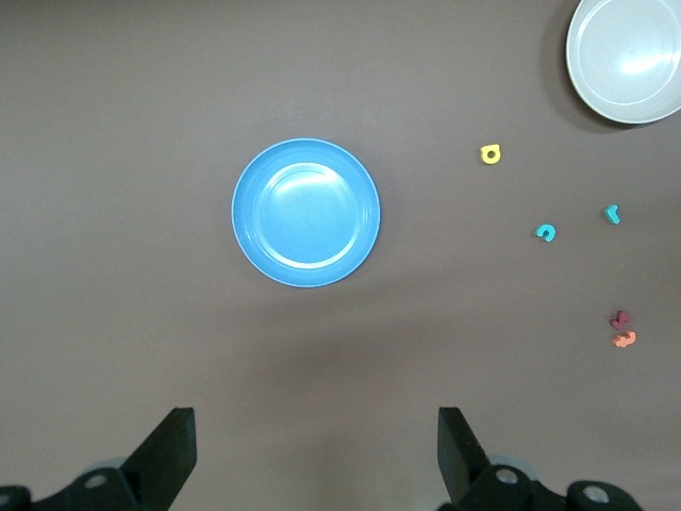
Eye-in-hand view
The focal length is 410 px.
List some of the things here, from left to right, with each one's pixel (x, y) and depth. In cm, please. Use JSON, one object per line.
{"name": "blue plate", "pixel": [305, 212], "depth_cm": 56.3}
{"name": "white plate", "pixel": [623, 56], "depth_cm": 54.5}

